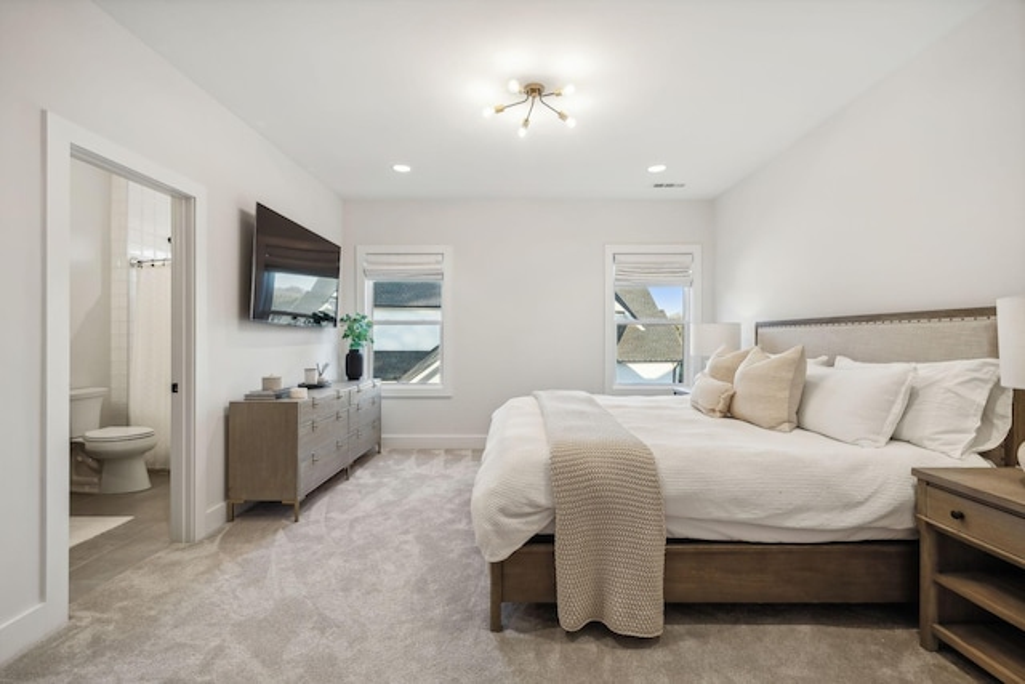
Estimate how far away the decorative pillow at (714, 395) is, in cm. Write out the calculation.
Edge pixels: (691, 389), (730, 405)
Actual size ≈ 26.8 cm
Apparent size = sqrt((730 - 691)^2 + (405 - 389)^2) = 42 px
Focal length ≈ 450 px
Distance = focal length * actual size / apparent size = 450 * 26.8 / 42 = 287.1 cm
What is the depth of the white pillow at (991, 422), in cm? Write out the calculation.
Edge pixels: (1007, 387), (982, 453)
Actual size ≈ 29.4 cm
Apparent size = sqrt((1007 - 982)^2 + (453 - 387)^2) = 71 px
Distance = focal length * actual size / apparent size = 450 * 29.4 / 71 = 186.3 cm
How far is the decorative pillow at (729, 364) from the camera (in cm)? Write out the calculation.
Edge pixels: (750, 348), (730, 383)
Actual size ≈ 27.3 cm
Apparent size = sqrt((750 - 730)^2 + (383 - 348)^2) = 40 px
Distance = focal length * actual size / apparent size = 450 * 27.3 / 40 = 307.1 cm
